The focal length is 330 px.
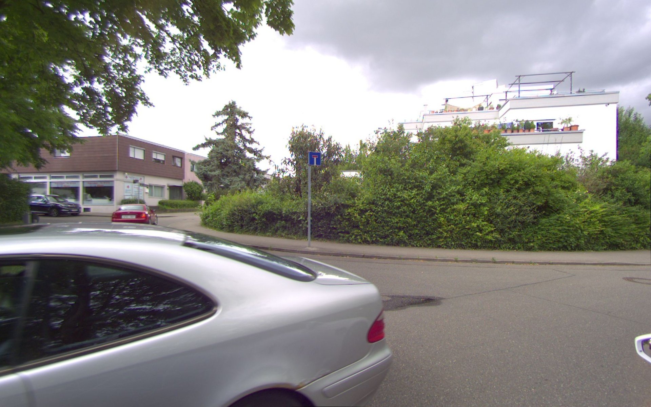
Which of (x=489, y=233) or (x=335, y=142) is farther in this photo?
(x=335, y=142)

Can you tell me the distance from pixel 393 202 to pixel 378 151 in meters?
3.27

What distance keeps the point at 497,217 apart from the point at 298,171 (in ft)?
26.5

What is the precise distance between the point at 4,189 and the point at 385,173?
20097 millimetres

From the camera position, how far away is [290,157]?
15.4 meters

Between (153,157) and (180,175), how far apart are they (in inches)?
182

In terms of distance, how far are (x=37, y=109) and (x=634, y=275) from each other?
84.3 ft

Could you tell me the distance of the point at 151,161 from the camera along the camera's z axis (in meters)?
34.8

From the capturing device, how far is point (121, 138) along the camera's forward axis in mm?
31179

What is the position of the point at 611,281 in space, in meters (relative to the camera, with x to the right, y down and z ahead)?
(5.85, 1.50, 6.88)

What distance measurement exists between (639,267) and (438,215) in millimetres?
5151

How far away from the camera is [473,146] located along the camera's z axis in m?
13.9

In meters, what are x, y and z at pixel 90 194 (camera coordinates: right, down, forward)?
(-22.84, -1.06, 32.07)

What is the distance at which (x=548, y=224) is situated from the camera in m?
11.5

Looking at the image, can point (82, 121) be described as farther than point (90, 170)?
No

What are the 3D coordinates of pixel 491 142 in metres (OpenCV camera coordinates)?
(5.88, -2.20, 11.98)

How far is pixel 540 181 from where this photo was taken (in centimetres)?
1173

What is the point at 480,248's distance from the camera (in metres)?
10.6

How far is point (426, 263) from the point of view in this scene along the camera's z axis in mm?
8627

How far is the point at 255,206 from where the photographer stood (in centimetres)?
1404

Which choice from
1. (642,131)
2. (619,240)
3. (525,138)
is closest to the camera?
(619,240)

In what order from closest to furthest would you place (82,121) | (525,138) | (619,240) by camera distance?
(82,121) → (619,240) → (525,138)

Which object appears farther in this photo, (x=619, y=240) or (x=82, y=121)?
(x=619, y=240)
